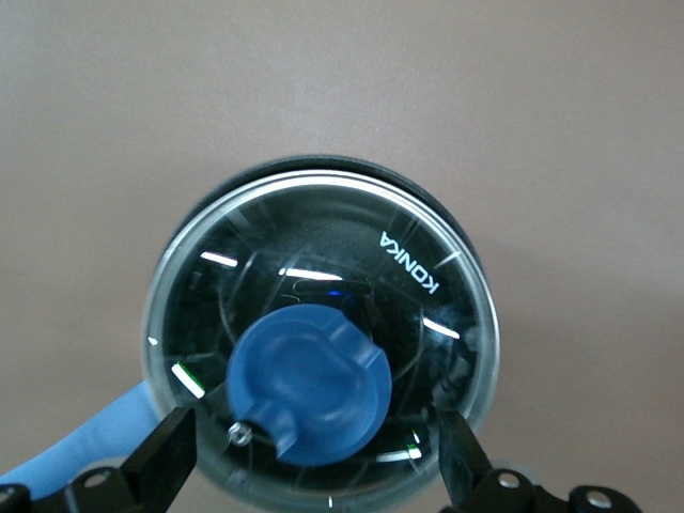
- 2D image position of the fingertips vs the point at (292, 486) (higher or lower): higher
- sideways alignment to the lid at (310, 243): 5 mm left
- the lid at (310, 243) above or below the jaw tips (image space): above
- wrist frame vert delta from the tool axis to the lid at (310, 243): 68 mm up
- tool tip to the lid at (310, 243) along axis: 27 mm
